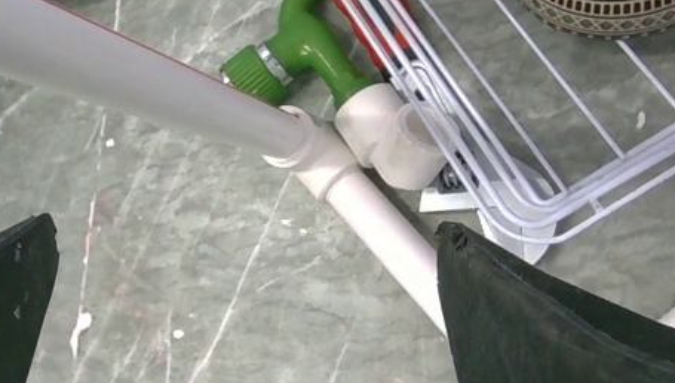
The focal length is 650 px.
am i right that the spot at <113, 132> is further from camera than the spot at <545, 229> yes
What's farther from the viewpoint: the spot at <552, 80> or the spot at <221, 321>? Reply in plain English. The spot at <221, 321> is farther.
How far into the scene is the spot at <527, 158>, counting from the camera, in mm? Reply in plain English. Estimated at 344 millimetres.
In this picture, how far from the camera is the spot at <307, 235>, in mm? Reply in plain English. Estimated at 385 millimetres.
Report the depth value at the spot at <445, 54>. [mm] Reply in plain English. Looks like 362 millimetres.
